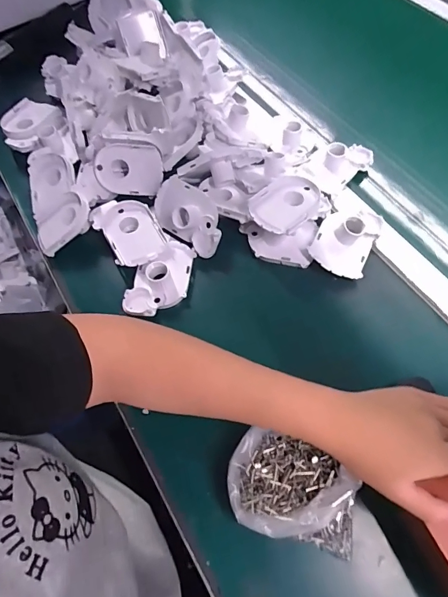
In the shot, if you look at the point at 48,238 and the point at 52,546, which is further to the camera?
the point at 48,238

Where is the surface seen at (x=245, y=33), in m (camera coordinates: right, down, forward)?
(0.065, -0.811, 1.204)

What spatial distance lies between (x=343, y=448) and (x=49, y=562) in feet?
0.696

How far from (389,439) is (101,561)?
23.0 cm

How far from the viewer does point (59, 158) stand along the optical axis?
52.0 cm

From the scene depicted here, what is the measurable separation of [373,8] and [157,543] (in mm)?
1164

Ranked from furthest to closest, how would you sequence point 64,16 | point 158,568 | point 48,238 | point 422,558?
1. point 64,16
2. point 48,238
3. point 158,568
4. point 422,558

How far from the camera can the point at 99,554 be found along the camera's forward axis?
295 mm

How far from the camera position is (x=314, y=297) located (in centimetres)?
45.5

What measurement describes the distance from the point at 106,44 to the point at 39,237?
33.8 cm

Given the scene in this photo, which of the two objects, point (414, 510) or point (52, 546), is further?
point (414, 510)

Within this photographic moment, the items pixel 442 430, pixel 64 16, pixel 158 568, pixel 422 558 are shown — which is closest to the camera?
pixel 442 430

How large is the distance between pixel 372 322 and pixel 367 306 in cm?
2.0

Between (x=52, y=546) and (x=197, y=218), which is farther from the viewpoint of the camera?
(x=197, y=218)

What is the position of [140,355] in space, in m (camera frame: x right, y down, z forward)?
(-0.068, 0.046, 0.319)

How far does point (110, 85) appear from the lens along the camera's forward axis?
0.541m

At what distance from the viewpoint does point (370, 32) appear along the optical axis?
1.018 meters

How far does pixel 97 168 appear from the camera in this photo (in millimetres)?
509

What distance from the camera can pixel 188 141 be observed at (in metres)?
0.524

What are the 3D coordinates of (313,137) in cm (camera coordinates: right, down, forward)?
(12.5, -22.3, 54.6)

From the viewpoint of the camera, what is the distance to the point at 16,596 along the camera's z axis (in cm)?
22.9

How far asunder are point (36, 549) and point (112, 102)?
52.4cm

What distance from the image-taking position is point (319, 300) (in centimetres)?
45.4
